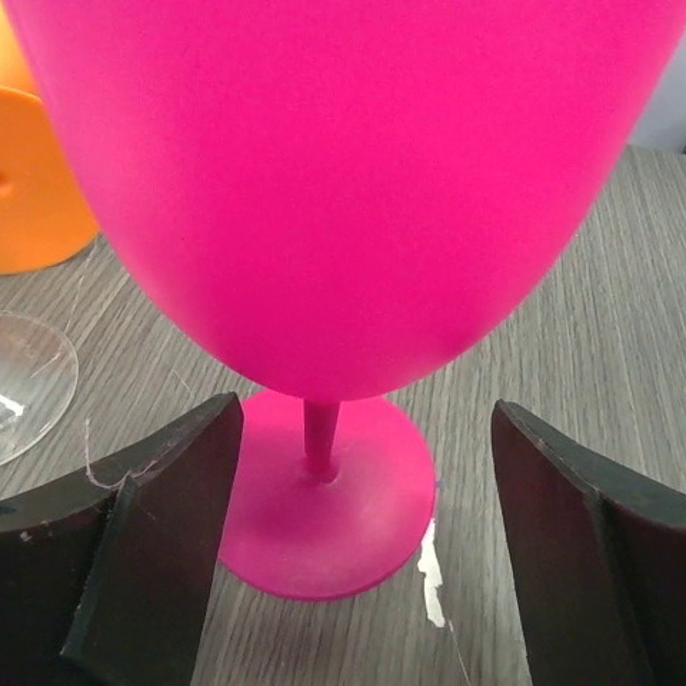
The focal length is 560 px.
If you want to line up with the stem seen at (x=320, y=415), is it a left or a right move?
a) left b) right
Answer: a)
